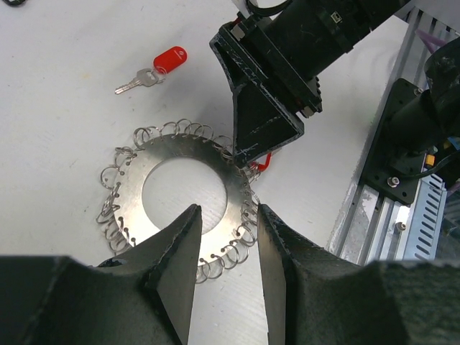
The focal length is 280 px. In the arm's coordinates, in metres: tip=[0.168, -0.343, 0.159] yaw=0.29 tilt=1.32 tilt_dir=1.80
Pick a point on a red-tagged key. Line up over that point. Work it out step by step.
Red-tagged key: at (173, 57)
Where the gripper would land: (199, 252)
Gap right in the image ≈ -0.046 m
Gap up in the image ≈ 0.229 m
Image right, in the arm's axes = (cos(yaw), sin(yaw)) = (cos(0.29), sin(0.29)) = (0.958, 0.286)
Image up, in the arm's axes = (-sin(yaw), cos(yaw)) = (-0.286, 0.958)
Move = gap right × image right + gap up × image up = -0.046 × (0.958, 0.286) + 0.229 × (-0.286, 0.958) = (-0.110, 0.206) m
New position = tip + move = (0.168, -0.343) + (-0.110, 0.206) = (0.058, -0.137) m
Distance to move = √((-0.110)² + 0.206²) = 0.234 m
Lined up before moving (within 0.02 m)? 0.234 ≥ 0.02, so no
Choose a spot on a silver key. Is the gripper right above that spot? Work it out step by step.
Silver key: at (146, 78)
Where the gripper would land: (199, 252)
Gap right in the image ≈ -0.074 m
Gap up in the image ≈ 0.196 m
Image right, in the arm's axes = (cos(yaw), sin(yaw)) = (cos(0.29), sin(0.29)) = (0.958, 0.286)
Image up, in the arm's axes = (-sin(yaw), cos(yaw)) = (-0.286, 0.958)
Move = gap right × image right + gap up × image up = -0.074 × (0.958, 0.286) + 0.196 × (-0.286, 0.958) = (-0.127, 0.167) m
New position = tip + move = (0.168, -0.343) + (-0.127, 0.167) = (0.041, -0.176) m
Distance to move = √((-0.127)² + 0.167²) = 0.210 m
Lined up (within 0.02 m)? 0.210 ≥ 0.02, so no
